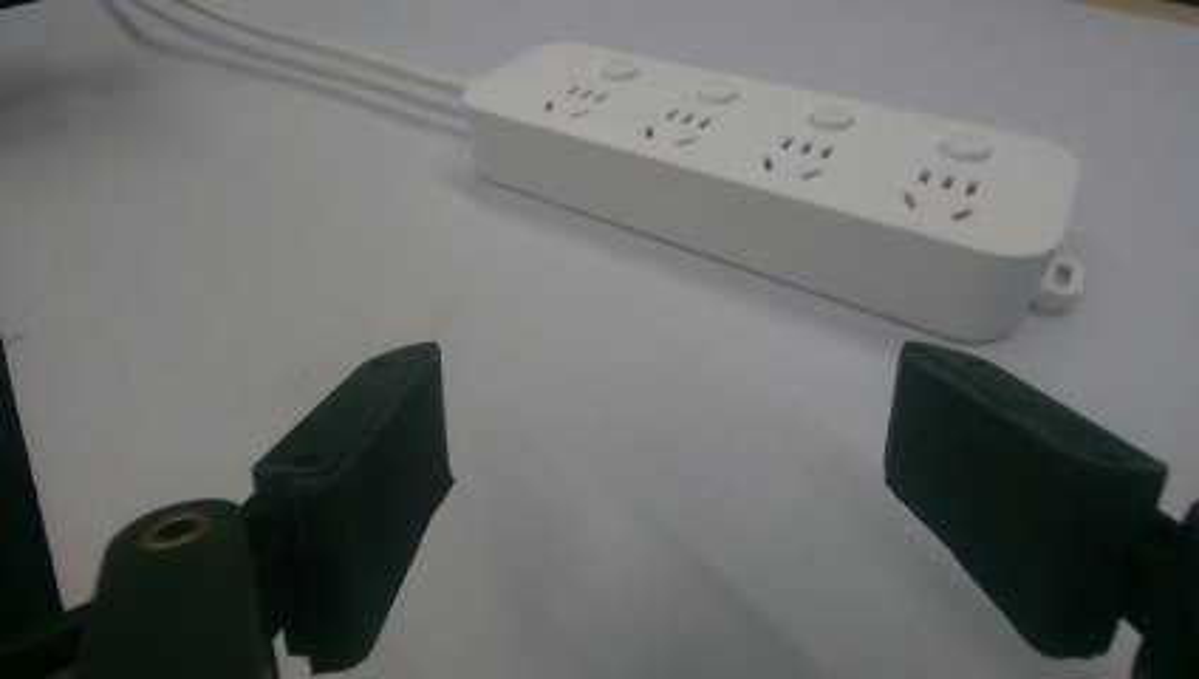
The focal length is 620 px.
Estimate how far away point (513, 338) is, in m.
0.18
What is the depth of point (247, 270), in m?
0.21
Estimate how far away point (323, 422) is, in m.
0.07
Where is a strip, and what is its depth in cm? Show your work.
Position in the image: (770, 176)
Opposite edges: (470, 131), (1058, 251)
Size in pixels = √((1058 − 470)² + (251 − 131)²) = 600 px
Actual size ≈ 18.8 cm
Depth = focal length × actual size ÷ size in pixels = 620 × 18.8 ÷ 600 = 19.4 cm
